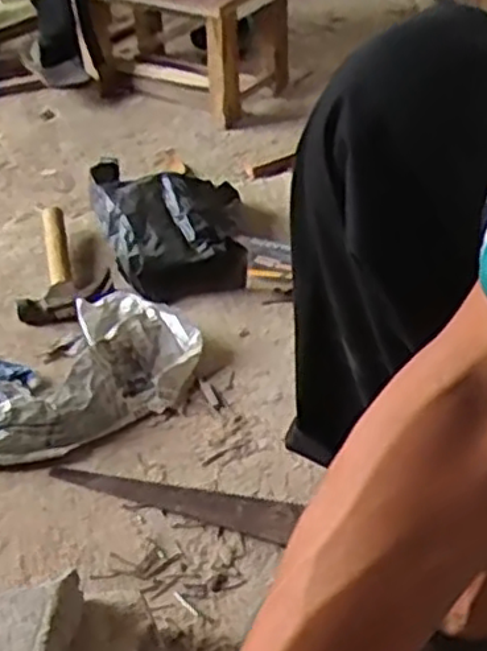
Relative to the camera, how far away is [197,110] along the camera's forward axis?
156.2 centimetres

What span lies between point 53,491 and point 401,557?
1.928 feet

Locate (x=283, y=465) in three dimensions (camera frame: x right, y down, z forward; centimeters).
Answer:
(4.2, 15.0, 85.7)

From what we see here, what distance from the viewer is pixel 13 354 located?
40.29 inches

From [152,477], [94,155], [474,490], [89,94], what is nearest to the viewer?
[474,490]

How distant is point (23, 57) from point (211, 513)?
1.284 metres

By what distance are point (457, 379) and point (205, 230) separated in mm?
793

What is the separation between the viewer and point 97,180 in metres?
1.156

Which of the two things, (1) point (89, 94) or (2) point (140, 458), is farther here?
(1) point (89, 94)

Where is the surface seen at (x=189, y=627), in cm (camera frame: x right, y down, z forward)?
(-5.0, 27.7, 72.1)

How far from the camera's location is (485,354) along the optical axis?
12.65 inches

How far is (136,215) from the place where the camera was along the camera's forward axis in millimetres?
1091

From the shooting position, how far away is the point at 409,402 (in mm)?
339

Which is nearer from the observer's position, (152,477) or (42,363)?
(152,477)

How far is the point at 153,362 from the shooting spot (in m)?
0.987

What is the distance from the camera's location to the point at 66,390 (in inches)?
35.14

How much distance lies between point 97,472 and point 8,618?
294mm

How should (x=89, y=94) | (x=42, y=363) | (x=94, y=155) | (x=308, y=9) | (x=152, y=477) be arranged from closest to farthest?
(x=152, y=477)
(x=42, y=363)
(x=94, y=155)
(x=89, y=94)
(x=308, y=9)

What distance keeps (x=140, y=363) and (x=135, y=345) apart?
0.023m

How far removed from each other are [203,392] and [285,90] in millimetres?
946

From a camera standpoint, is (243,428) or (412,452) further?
(243,428)

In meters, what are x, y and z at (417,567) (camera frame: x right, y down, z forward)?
(0.075, 0.103, 0.334)

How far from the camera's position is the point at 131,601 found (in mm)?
669
